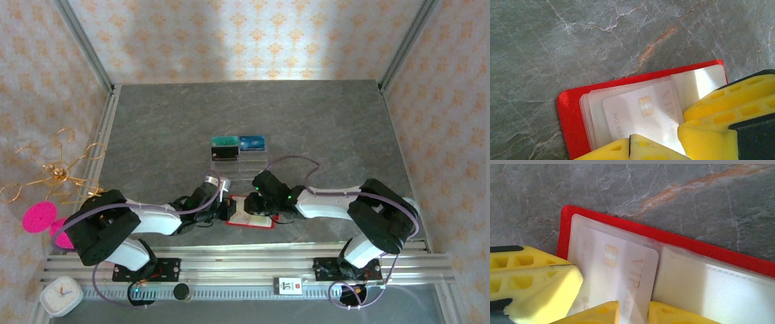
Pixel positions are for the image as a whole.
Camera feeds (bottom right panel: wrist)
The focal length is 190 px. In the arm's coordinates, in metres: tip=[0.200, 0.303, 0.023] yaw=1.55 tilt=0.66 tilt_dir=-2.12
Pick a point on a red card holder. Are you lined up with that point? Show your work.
Red card holder: at (694, 248)
Spot straight below the gripper: (638, 307)
Error right in the image: about 0.026 m
Error up in the image: about 0.033 m
Image right, in the arm's axes = (cos(yaw), sin(yaw)) = (cos(1.55), sin(1.55)) = (0.021, 1.000)
Image up, in the arm's axes = (-sin(yaw), cos(yaw)) = (-1.000, 0.021)
Move = error right * image right + error up * image up = 0.026 * (0.021, 1.000) + 0.033 * (-1.000, 0.021) = (-0.032, 0.027) m
New position = tip + move = (0.200, 0.303) + (-0.032, 0.027) = (0.168, 0.330) m
Length of the move = sqrt((-0.032)^2 + 0.027^2) = 0.042 m
Lined up (within 0.02 m)? 0.042 >= 0.02, so no
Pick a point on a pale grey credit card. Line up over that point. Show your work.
Pale grey credit card: at (624, 270)
Spot straight below the gripper: (638, 307)
Error right in the image: about -0.009 m
Error up in the image: about 0.018 m
Image right, in the arm's axes = (cos(yaw), sin(yaw)) = (cos(1.55), sin(1.55)) = (0.021, 1.000)
Image up, in the arm's axes = (-sin(yaw), cos(yaw)) = (-1.000, 0.021)
Move = error right * image right + error up * image up = -0.009 * (0.021, 1.000) + 0.018 * (-1.000, 0.021) = (-0.018, -0.009) m
New position = tip + move = (0.200, 0.303) + (-0.018, -0.009) = (0.182, 0.294) m
Length of the move = sqrt((-0.018)^2 + (-0.009)^2) = 0.02012 m
Already lined up (within 0.02 m)? 0.02012 >= 0.02, so no
